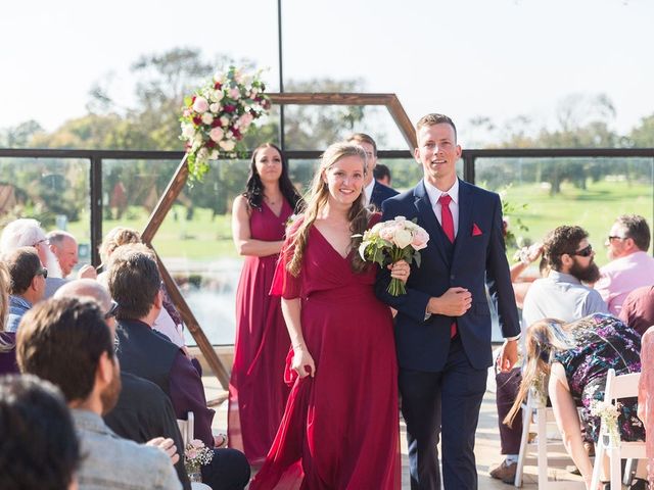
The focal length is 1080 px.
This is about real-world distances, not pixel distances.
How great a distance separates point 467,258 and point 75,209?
588 cm

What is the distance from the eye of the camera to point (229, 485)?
4605 millimetres

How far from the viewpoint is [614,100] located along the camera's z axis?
1978cm

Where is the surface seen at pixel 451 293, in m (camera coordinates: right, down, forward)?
(0.55, 0.21, 4.79)

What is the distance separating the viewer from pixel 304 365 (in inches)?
199

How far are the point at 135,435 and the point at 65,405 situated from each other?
1.45 meters

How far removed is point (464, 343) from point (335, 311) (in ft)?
2.03

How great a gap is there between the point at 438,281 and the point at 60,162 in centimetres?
577

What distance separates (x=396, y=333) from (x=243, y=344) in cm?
223

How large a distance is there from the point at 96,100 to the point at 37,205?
12507 millimetres

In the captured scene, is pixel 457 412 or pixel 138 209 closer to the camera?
pixel 457 412

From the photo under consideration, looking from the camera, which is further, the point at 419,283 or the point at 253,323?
the point at 253,323

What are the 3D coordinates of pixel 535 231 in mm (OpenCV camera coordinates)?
(2047, -135, 10625)

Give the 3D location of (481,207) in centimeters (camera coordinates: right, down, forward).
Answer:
(70, -17, 493)

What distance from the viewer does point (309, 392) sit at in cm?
518

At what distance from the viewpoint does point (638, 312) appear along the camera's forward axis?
5918 millimetres

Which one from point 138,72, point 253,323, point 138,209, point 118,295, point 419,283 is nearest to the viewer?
point 118,295

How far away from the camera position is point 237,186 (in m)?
10.1

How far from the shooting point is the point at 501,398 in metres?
6.59

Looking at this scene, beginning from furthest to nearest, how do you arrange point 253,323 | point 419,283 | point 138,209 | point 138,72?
1. point 138,72
2. point 138,209
3. point 253,323
4. point 419,283

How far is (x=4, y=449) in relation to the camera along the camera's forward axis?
1814mm

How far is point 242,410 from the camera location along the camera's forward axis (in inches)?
276

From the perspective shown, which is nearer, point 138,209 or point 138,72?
point 138,209
